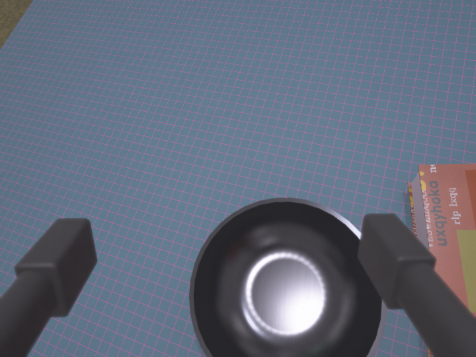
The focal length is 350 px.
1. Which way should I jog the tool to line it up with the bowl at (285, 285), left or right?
right
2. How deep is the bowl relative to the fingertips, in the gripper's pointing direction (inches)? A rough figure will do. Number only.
4
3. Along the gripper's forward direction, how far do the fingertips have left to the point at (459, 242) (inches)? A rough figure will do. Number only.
3
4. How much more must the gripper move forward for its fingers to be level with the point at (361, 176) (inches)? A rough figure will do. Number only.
6
